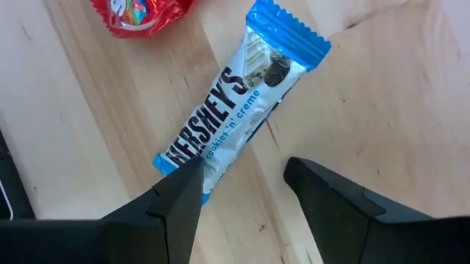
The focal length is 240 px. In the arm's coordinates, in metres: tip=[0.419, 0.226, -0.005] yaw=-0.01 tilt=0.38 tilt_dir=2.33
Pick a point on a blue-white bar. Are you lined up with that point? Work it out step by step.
Blue-white bar: pixel (231, 110)
Going straight down, the gripper lands at: (256, 170)
Offset right in the picture ≈ -0.005 m
Offset up in the picture ≈ 0.027 m
Picture right, in the arm's axes = (cos(yaw), sin(yaw)) = (cos(-0.01), sin(-0.01)) = (1.000, -0.010)
Picture up, in the arm's axes = (-sin(yaw), cos(yaw)) = (0.010, 1.000)
Move = offset right × picture right + offset up × picture up = -0.005 × (1.000, -0.010) + 0.027 × (0.010, 1.000) = (-0.005, 0.027) m
New position = tip + move = (0.419, 0.226) + (-0.005, 0.027) = (0.414, 0.253) m
Distance to move = √((-0.005)² + 0.027²) = 0.027 m
Lined up (within 0.02 m)? 0.027 ≥ 0.02, so no
